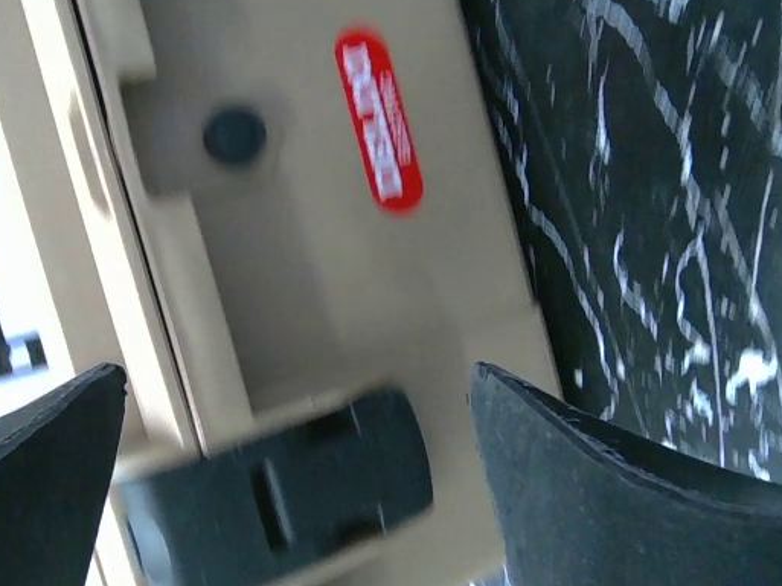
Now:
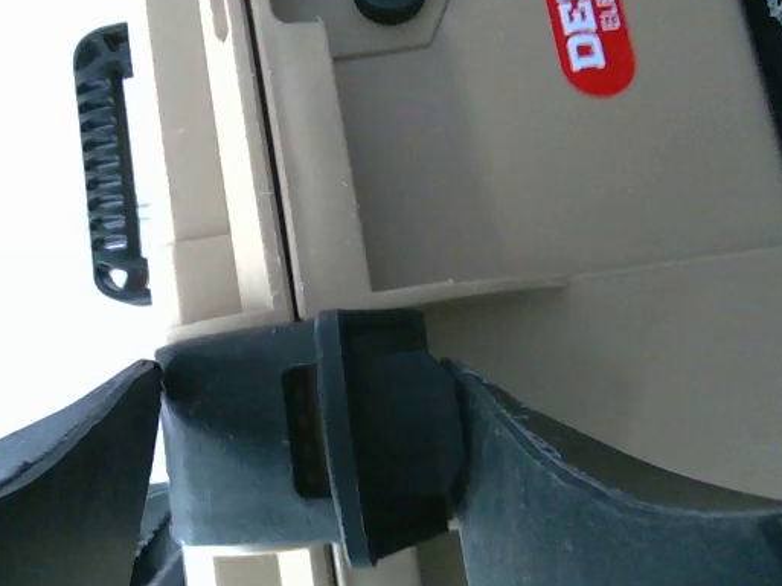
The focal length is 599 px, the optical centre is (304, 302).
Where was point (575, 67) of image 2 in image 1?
[381, 192]
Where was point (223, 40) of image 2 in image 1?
[104, 216]
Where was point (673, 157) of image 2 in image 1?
[447, 259]
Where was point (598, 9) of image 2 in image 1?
[394, 140]
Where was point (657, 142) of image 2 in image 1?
[437, 248]
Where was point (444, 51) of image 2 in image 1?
[282, 188]
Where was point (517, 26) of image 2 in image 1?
[336, 160]
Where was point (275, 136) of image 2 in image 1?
[164, 306]
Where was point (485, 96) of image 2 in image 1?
[316, 225]
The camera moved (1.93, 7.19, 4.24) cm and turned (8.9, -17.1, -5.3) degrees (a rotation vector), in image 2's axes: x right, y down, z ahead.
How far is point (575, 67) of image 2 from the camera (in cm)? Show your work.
Same point in image 1: (381, 192)
Lens distortion: small
Corrected for the turn = (381, 192) rotated by (-8.9, 17.1, 5.3) degrees = (580, 298)
Shift in y = 298 - 67 = 231 px
Pixels from centre = 298 - 302 = -4 px
Depth = (focal length * move down - pixels from centre * move ahead) / shift = (599 * 7.19 - (-4) * 4.24) / 231 = (4306.81 - (-16.96)) / 231 = 4323.77 / 231 = 18.7 cm
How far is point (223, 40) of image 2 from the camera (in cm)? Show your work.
Same point in image 1: (104, 216)
Lens distortion: small
Corrected for the turn = (104, 216) rotated by (-8.9, 17.1, 5.3) degrees = (295, 303)
Shift in y = 303 - 40 = 263 px
Pixels from centre = 303 - 302 = 1 px
Depth = (focal length * move down - pixels from centre * move ahead) / shift = (599 * 7.19 - 1 * 4.24) / 263 = (4306.81 - 4.24) / 263 = 4302.57 / 263 = 16.4 cm
